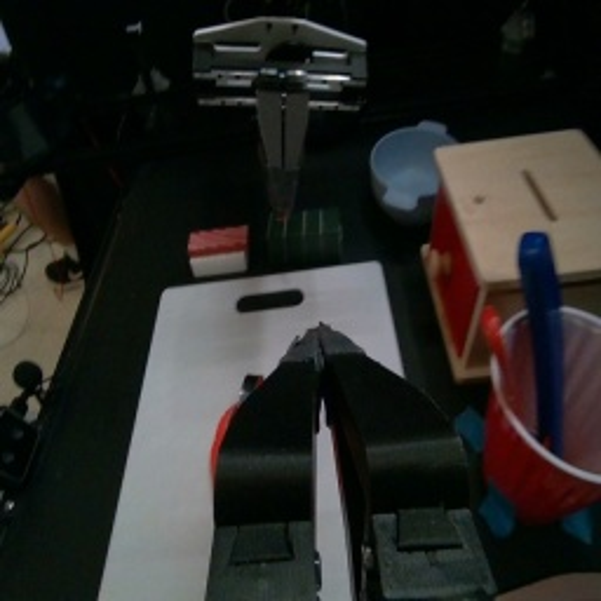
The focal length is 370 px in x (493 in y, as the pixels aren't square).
how far is the blue bowl at x=419, y=160 from the board at x=235, y=353 in real life
(Unit: centimeters) Number only.
Answer: 31.5
how far is point x=327, y=559 from point x=350, y=388 in real life
(Unit: centimeters) Number only.
Answer: 22.4
how far is point x=468, y=160 from point x=350, y=149 in real life
(Unit: centimeters) Number only.
Answer: 24.1
how far is point x=156, y=451 from point x=426, y=461 in real life
(Unit: centimeters) Number only.
Answer: 32.1
Estimate depth: the blue bowl at x=419, y=160. (Unit: centimeters) Number only.
Answer: 50.2
Say the depth of the board at x=235, y=353. (Unit: centimeters) Number only.
Answer: 39.0
20 centimeters: is point x=350, y=388 farther than that from the camera? Yes or no?
Answer: no
